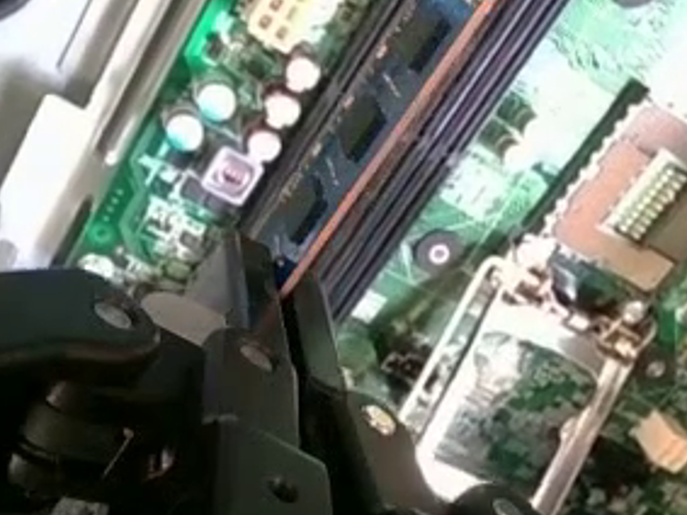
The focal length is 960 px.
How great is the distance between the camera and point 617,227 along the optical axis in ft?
0.824

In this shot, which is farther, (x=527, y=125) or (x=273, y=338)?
(x=527, y=125)

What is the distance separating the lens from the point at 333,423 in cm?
12.2

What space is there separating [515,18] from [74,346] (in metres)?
0.149

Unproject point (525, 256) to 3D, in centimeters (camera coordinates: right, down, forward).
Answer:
(4.5, 0.0, 24.9)

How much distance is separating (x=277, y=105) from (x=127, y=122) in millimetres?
40

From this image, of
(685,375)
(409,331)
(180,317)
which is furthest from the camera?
(685,375)

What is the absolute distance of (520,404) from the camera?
0.272m

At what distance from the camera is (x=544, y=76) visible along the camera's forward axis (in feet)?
0.755

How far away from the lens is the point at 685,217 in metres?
0.251

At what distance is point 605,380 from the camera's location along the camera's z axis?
264mm

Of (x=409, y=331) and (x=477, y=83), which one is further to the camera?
(x=409, y=331)

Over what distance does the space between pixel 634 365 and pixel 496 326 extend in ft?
0.158

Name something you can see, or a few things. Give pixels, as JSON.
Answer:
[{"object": "ram", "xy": [401, 86]}]

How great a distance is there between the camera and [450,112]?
224 mm

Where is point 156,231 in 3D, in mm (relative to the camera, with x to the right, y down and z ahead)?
(-45, -6, 230)

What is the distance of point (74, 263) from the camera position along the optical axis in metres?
0.229

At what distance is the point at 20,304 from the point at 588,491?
220mm
